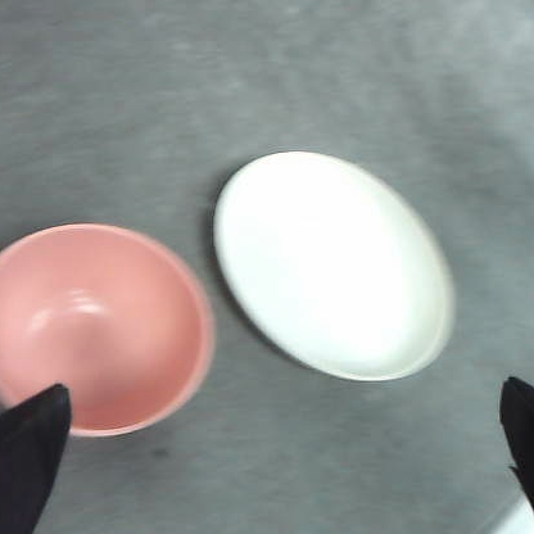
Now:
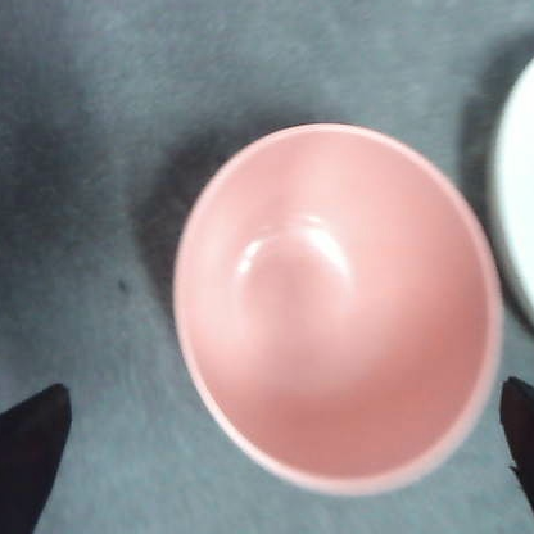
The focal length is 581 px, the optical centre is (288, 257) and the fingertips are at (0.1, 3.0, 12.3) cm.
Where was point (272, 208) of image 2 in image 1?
[49, 287]
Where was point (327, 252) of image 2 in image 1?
[97, 313]
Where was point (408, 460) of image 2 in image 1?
[156, 413]
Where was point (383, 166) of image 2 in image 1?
[120, 248]
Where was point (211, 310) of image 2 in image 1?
[10, 358]
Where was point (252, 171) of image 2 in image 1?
[22, 260]
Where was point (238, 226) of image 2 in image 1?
[22, 300]
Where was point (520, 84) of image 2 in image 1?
[227, 190]
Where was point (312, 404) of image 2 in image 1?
[96, 409]
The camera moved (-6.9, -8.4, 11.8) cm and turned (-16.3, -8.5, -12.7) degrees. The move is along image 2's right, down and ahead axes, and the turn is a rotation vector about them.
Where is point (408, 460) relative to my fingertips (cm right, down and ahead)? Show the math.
In image 1: (156, 413)
Lens distortion: small
Without the rotation = (156, 413) rotated by (16.3, 8.5, 12.7) degrees = (235, 222)
Shift in y = 222 - 460 = -238 px
Pixels from centre = 222 - 257 = -35 px
Depth = (focal length * move down - pixels from centre * move ahead) / shift = (581 * (-8.4) - (-35) * 11.8) / (-238) = (-4880.4 - (-413)) / (-238) = -4467.4 / (-238) = 18.8 cm
Right of the camera = (x - centre x) * depth / focal length = (408 - 288) * 18.8 / 581 = 3.9 cm
Down from the camera = (y - centre y) * depth / focal length = (460 - 257) * 18.8 / 581 = 6.6 cm
Offset = (right, down, depth) - fingertips = (3.9, 6.6, 18.8) - (0.1, 3.0, 12.3) = (3.8, 3.6, 6.5) cm
If I closed now, would that point be between the fingertips? no
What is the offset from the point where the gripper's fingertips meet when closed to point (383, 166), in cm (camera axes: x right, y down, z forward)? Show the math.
In image 1: (120, 248)
Lens distortion: small
Without the rotation = (120, 248) rotated by (16.3, 8.5, 12.7) degrees = (228, 52)
Shift in x = 228 - 383 = -155 px
Pixels from centre = 228 - 288 = -60 px
Depth = (focal length * move right - pixels from centre * move ahead) / shift = (581 * (-6.9) - (-60) * 11.8) / (-155) = (-4008.9 - (-708)) / (-155) = -3300.9 / (-155) = 21.3 cm
Right of the camera = (x - centre x) * depth / focal length = (383 - 288) * 21.3 / 581 = 3.5 cm
Down from the camera = (y - centre y) * depth / focal length = (166 - 257) * 21.3 / 581 = -3.3 cm
Offset = (right, down, depth) - fingertips = (3.5, -3.3, 21.3) - (0.1, 3.0, 12.3) = (3.4, -6.3, 9.0) cm
If I closed now, would that point be between the fingertips? no
